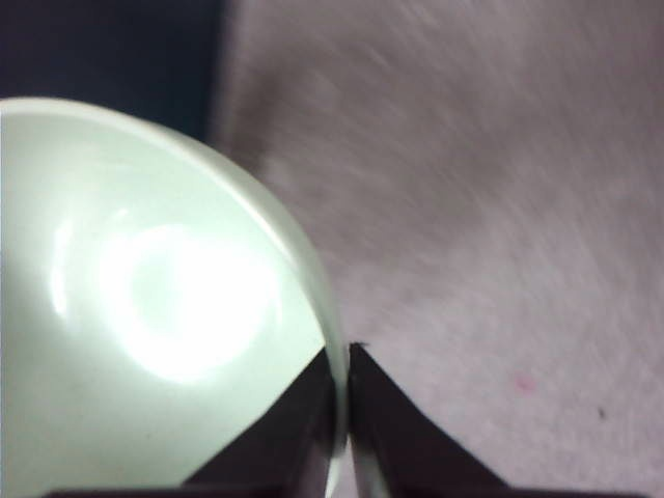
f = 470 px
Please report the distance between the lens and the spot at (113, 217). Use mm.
149 millimeters
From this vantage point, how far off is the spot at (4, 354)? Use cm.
14.8 centimeters
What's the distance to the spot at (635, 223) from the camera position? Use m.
0.213 meters
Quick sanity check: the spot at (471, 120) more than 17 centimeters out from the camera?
yes
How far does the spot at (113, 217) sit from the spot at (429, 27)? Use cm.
16.1 centimeters
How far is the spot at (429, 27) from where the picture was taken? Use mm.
218 millimeters
